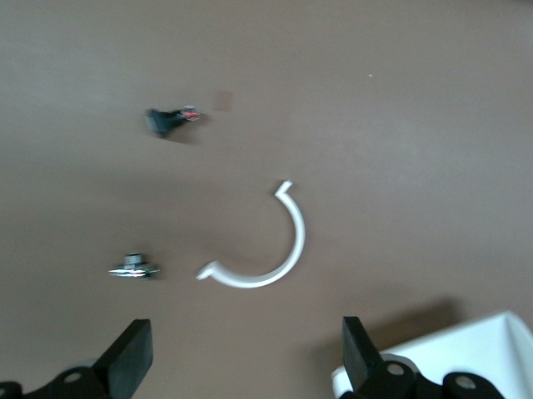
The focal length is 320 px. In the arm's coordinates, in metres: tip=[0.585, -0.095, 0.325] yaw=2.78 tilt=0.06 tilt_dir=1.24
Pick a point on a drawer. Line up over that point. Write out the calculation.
Drawer: at (483, 344)
Going straight down, the gripper lands at: (262, 212)
Gap right in the image: about 0.297 m
Gap up in the image: about -0.171 m
Image right, in the arm's axes = (cos(yaw), sin(yaw)) = (cos(2.78), sin(2.78)) = (-0.935, 0.354)
Image up, in the arm's axes = (-sin(yaw), cos(yaw)) = (-0.354, -0.935)
Move = gap right * image right + gap up * image up = 0.297 * (-0.935, 0.354) + (-0.171) * (-0.354, -0.935) = (-0.217, 0.265) m
New position = tip + move = (0.585, -0.095) + (-0.217, 0.265) = (0.368, 0.170) m
Distance to move = sqrt((-0.217)^2 + 0.265^2) = 0.343 m
Lined up before the move (within 0.02 m)? 0.343 >= 0.02, so no
